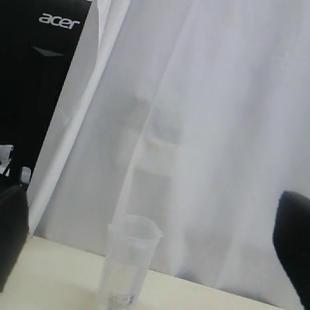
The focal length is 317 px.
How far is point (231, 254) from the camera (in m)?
0.685
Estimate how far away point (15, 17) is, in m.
0.773
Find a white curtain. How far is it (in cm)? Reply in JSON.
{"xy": [228, 129], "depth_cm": 63.1}
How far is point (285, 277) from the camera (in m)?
0.104
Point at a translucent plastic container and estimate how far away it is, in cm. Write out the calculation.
Location: (129, 264)
Opposite edges: (105, 260), (148, 267)
Apparent size = √((148 - 105)² + (267 - 260)²) = 44 px
Real size ≈ 6.9 cm
Distance from the camera = focal length × real size / apparent size = 317 × 6.9 / 44 = 49.7 cm
